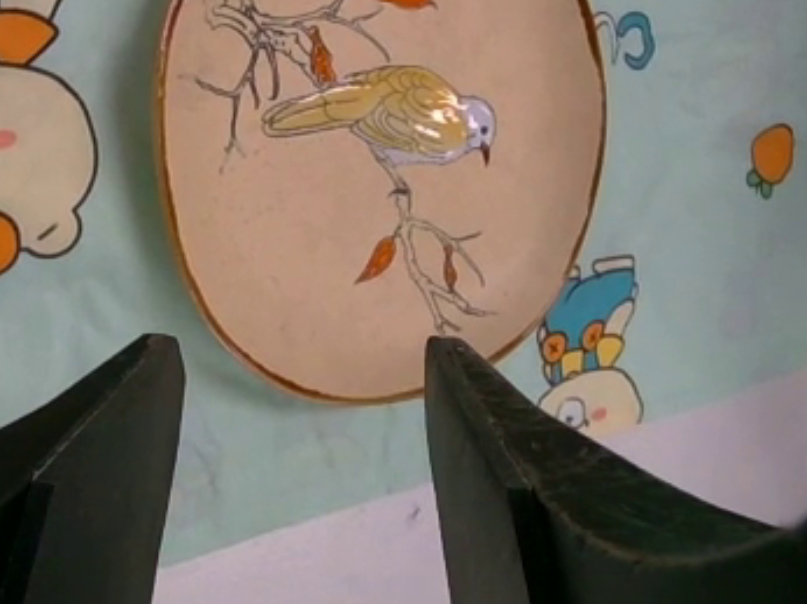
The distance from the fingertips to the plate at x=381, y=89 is 0.206 m.
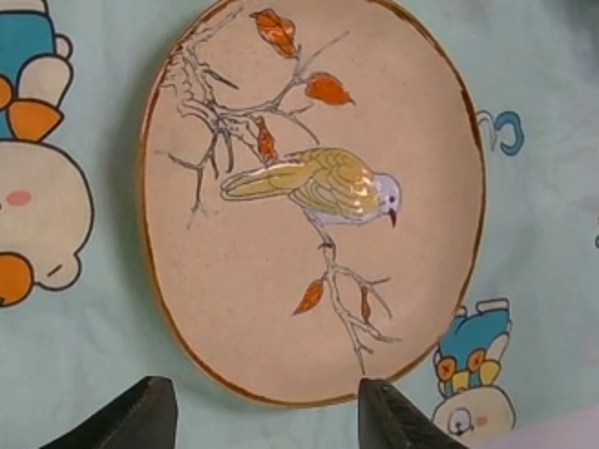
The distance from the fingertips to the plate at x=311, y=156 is 0.217 m.
